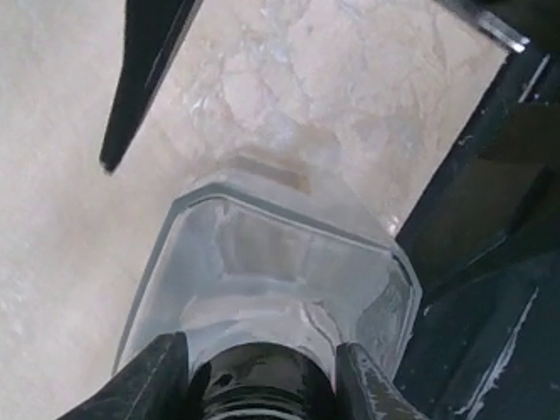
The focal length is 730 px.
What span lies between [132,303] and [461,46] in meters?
0.25

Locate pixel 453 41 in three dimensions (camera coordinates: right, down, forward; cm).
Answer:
(10.7, -10.4, 44.8)

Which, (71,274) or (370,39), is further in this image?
(370,39)

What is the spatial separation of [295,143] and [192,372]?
0.881 ft

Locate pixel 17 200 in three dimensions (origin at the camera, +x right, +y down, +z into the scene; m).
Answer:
(-0.124, -0.004, 0.347)

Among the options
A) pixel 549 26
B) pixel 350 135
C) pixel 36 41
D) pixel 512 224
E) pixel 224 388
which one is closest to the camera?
pixel 224 388

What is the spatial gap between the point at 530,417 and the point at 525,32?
0.999 ft

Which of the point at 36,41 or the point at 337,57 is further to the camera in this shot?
the point at 337,57

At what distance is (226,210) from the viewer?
0.17 metres

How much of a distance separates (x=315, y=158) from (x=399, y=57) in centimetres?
8.6

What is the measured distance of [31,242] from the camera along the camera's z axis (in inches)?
13.56

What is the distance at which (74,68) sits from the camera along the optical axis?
36.8 centimetres

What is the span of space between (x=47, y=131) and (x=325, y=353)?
25.3 centimetres

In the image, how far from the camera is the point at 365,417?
10.2 cm

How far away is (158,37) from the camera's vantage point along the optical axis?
16.3 centimetres

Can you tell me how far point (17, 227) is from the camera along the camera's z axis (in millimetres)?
344

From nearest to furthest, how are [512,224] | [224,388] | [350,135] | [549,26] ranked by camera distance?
[224,388], [549,26], [512,224], [350,135]

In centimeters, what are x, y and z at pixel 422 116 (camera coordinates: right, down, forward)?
(8.5, -5.5, 43.0)

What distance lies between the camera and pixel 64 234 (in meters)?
0.35

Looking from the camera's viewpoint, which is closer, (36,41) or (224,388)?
(224,388)

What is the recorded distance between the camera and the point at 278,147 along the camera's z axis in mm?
395

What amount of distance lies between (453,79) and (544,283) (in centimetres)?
13.4

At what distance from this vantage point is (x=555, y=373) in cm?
41.3
